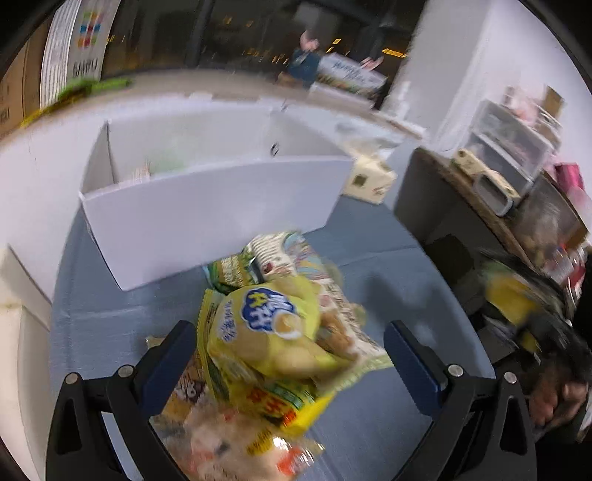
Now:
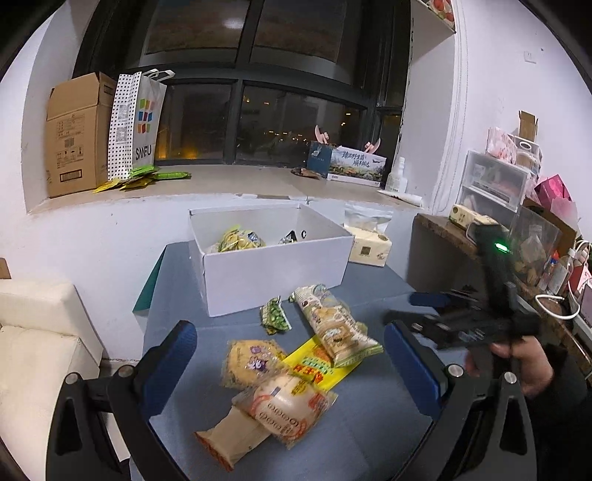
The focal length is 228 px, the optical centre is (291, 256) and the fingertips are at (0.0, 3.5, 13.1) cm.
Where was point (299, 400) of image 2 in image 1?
[262, 462]
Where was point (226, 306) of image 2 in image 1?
[141, 272]
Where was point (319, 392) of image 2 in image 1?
[293, 442]
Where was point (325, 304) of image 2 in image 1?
[303, 271]
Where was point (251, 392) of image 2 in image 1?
[185, 439]
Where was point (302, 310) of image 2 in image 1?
[264, 281]
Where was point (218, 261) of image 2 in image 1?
[110, 203]
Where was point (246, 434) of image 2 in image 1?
out of view
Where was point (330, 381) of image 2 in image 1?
[310, 413]
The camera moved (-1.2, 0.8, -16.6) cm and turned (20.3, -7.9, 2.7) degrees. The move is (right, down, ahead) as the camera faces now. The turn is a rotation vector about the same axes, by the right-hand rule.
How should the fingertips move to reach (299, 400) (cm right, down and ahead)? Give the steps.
In image 1: (262, 462)
Lens distortion: too large to triangulate
Depth by eye ≈ 21.5 cm
Right of the camera ≈ 0.8 cm
Down from the camera ≈ 15.9 cm
Offset = (right, down, depth) - fingertips = (0.8, 15.9, 21.5) - (0.0, 3.5, 13.1) = (0.8, 12.4, 8.4) cm
Is that point where the fingertips would close? no
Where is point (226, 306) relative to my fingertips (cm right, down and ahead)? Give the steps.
In image 1: (141, 272)
Lens distortion: large, but it mostly cancels out here
Without the rotation = (141, 272) rotated by (-20.3, 7.9, -2.7) degrees = (174, 361)
Parallax in y = 361 - 306 = 55 px
Pixels from centre = 361 - 256 = 105 px
Depth = (focal length × move down - pixels from centre × move ahead) / parallax = (228 × 0.8 - 105 × (-16.6)) / 55 = (182.4 - (-1743)) / 55 = 1925.4 / 55 = 35.0 cm
Right of the camera ≈ -10.5 cm
Down from the camera ≈ 8.0 cm
Offset = (right, down, depth) - fingertips = (-10.5, 8.0, 35.0) - (0.0, 3.5, 13.1) = (-10.5, 4.5, 21.9) cm
Is that point where the fingertips would close? no
